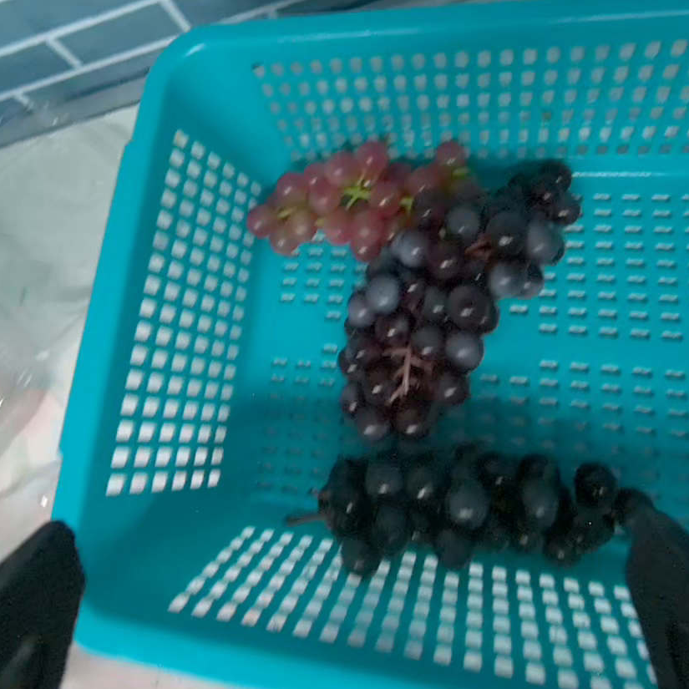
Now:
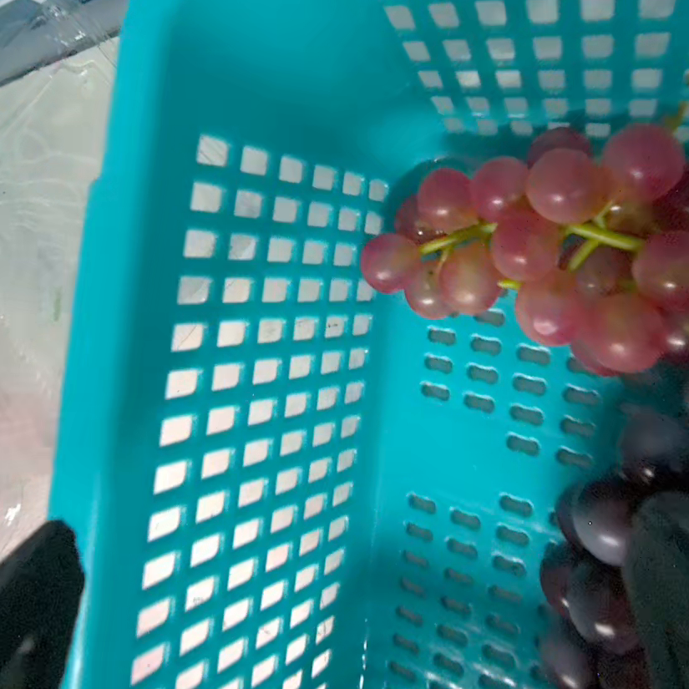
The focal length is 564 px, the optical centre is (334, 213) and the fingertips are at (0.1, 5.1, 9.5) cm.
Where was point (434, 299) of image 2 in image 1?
[285, 240]
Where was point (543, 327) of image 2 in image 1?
[340, 235]
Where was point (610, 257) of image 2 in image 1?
[362, 203]
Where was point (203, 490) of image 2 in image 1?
[160, 326]
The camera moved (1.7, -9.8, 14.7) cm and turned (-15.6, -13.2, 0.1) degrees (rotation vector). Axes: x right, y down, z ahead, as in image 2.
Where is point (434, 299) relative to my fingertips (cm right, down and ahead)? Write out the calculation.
In image 1: (285, 240)
Lens distortion: small
With the camera's turn undone = (285, 240) rotated by (15.6, 13.2, -0.1) degrees = (417, 83)
Parallax in y = 83 - 299 = -216 px
Pixels from centre = 83 - 213 = -130 px
Depth = (focal length * move down - pixels from centre * move ahead) / parallax = (564 * (-9.8) - (-130) * 14.7) / (-216) = (-5527.2 - (-1911)) / (-216) = -3616.2 / (-216) = 16.7 cm
Right of the camera ≈ 3.0 cm
Down from the camera ≈ 2.4 cm
Offset = (right, down, depth) - fingertips = (3.0, 2.4, 16.7) - (0.1, 5.1, 9.5) = (2.9, -2.7, 7.2) cm
Would closing now pinch that exact spot? no
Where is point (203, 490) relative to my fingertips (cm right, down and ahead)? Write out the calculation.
In image 1: (160, 326)
Lens distortion: small
With the camera's turn undone = (160, 326) rotated by (15.6, 13.2, -0.1) degrees = (298, 169)
Parallax in y = 169 - 490 = -321 px
Pixels from centre = 169 - 213 = -44 px
Depth = (focal length * move down - pixels from centre * move ahead) / parallax = (564 * (-9.8) - (-44) * 14.7) / (-321) = (-5527.2 - (-646.8)) / (-321) = -4880.4 / (-321) = 15.2 cm
Right of the camera ≈ -3.5 cm
Down from the camera ≈ 7.0 cm
Offset = (right, down, depth) - fingertips = (-3.5, 7.0, 15.2) - (0.1, 5.1, 9.5) = (-3.6, 1.9, 5.7) cm
Would closing now pinch that exact spot? no
